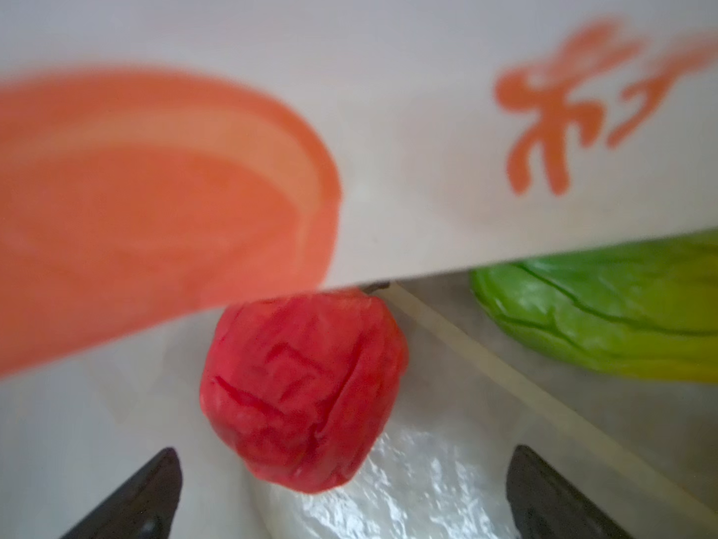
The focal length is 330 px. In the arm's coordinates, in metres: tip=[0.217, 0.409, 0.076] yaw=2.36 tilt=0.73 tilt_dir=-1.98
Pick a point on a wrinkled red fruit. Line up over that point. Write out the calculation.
Wrinkled red fruit: pixel (304, 386)
Spot straight below the gripper: (351, 454)
Gap right in the picture ≈ -0.012 m
Gap up in the picture ≈ 0.019 m
Picture right, in the arm's axes = (cos(yaw), sin(yaw)) = (cos(2.36), sin(2.36)) = (-0.710, 0.704)
Picture up, in the arm's axes = (-sin(yaw), cos(yaw)) = (-0.704, -0.710)
Move = gap right · picture right + gap up · picture up = -0.012 · (-0.710, 0.704) + 0.019 · (-0.704, -0.710) = (-0.005, -0.022) m
New position = tip + move = (0.217, 0.409) + (-0.005, -0.022) = (0.212, 0.387) m
Length of the move = √((-0.005)² + (-0.022)²) = 0.023 m
Lined up already (within 0.02 m)? 0.023 ≥ 0.02, so no
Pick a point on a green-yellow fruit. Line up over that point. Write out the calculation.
Green-yellow fruit: pixel (623, 319)
Spot straight below the gripper: (351, 454)
Gap right in the picture ≈ 0.079 m
Gap up in the picture ≈ 0.037 m
Picture right, in the arm's axes = (cos(yaw), sin(yaw)) = (cos(2.36), sin(2.36)) = (-0.710, 0.704)
Picture up, in the arm's axes = (-sin(yaw), cos(yaw)) = (-0.704, -0.710)
Move = gap right · picture right + gap up · picture up = 0.079 · (-0.710, 0.704) + 0.037 · (-0.704, -0.710) = (-0.082, 0.029) m
New position = tip + move = (0.217, 0.409) + (-0.082, 0.029) = (0.135, 0.438) m
Length of the move = √((-0.082)² + 0.029²) = 0.087 m
Lined up already (within 0.02 m)? 0.087 ≥ 0.02, so no
